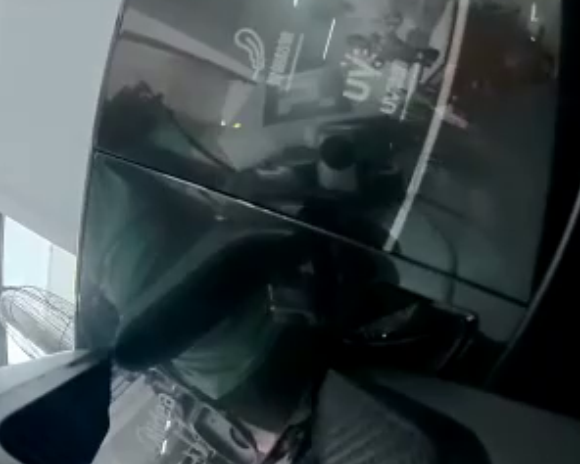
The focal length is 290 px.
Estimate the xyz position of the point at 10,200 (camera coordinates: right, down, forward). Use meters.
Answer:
(-1.202, -0.120, 0.919)

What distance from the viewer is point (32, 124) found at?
832 millimetres

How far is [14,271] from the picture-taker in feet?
4.370

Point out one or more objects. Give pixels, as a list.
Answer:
- detergent drawer (257, 278)

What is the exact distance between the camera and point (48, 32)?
0.738m

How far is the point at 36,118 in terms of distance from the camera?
825 mm

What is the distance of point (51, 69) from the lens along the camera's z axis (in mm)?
776

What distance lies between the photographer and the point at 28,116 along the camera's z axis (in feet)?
2.708

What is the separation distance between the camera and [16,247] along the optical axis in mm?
1285

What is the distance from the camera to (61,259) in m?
1.246

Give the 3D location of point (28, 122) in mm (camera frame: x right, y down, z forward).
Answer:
(-1022, -438, 830)
